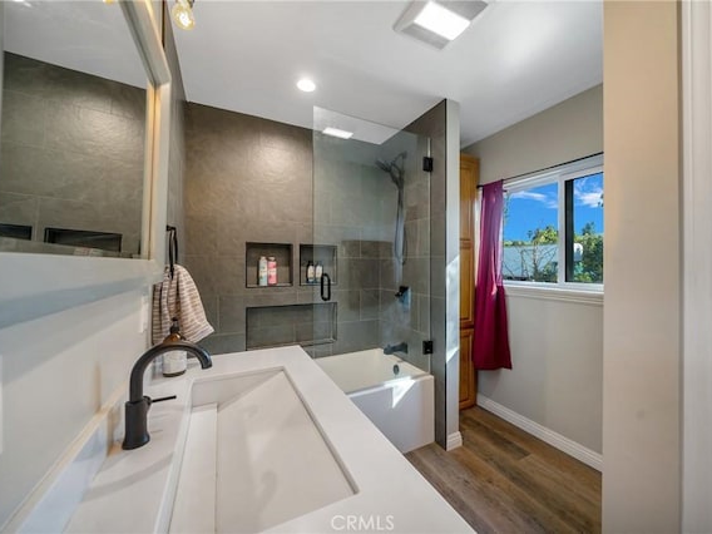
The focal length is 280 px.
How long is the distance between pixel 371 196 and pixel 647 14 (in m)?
1.96

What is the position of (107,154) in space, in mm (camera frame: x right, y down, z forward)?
(-539, -244, 618)

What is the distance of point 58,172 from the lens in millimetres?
456

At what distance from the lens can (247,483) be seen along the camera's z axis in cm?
81

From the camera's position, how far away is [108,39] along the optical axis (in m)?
0.62

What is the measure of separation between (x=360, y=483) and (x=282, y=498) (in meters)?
0.25

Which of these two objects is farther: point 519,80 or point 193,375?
point 519,80

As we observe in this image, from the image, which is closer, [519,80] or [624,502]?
[624,502]

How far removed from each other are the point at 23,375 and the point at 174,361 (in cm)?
87

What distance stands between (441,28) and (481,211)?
147 centimetres

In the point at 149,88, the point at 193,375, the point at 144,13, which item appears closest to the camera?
the point at 144,13

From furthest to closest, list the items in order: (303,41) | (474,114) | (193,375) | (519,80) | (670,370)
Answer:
(474,114)
(519,80)
(303,41)
(193,375)
(670,370)

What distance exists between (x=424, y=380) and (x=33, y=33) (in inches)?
89.4

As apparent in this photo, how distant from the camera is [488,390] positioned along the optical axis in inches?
97.4

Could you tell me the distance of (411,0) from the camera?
48.3 inches

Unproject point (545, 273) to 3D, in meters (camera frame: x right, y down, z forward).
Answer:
(1.54, 0.06, 2.19)

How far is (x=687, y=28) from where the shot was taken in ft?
1.93

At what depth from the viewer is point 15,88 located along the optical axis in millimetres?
346

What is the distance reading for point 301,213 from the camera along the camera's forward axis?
2.57 m

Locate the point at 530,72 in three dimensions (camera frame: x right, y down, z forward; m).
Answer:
(1.09, -1.21, 1.69)

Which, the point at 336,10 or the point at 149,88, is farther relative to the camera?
the point at 336,10

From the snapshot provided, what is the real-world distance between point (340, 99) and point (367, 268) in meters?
1.41

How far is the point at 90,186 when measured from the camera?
0.56m
